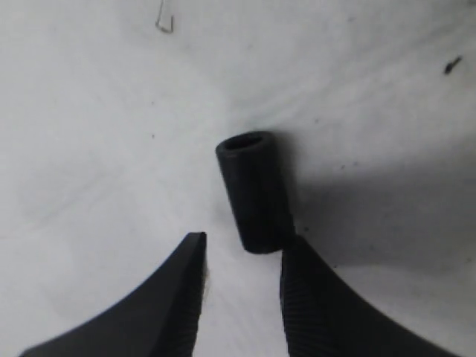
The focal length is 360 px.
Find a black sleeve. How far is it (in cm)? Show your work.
Pixel: (253, 190)
Opposite edges: (242, 134), (275, 252)
Size in pixels = sqrt((275 - 242)**2 + (252 - 134)**2) = 123 px
Real size ~ 3.7 cm
Distance = focal length * real size / size in pixels = 360 * 3.7 / 123 = 10.8 cm
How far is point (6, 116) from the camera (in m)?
0.18
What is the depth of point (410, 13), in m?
0.08
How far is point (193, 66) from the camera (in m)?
0.12
